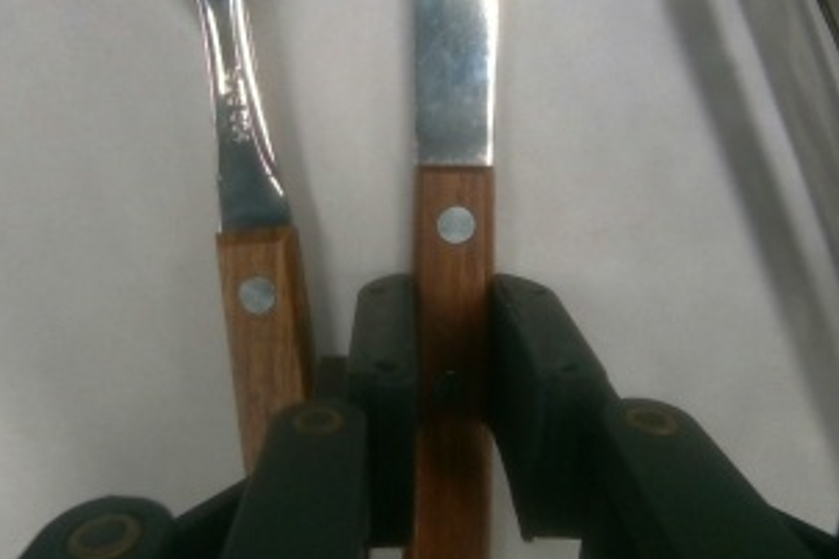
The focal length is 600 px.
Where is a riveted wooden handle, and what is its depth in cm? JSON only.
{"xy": [261, 275], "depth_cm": 10.0}
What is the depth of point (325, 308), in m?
0.109
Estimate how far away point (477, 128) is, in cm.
9.0
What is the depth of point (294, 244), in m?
0.102
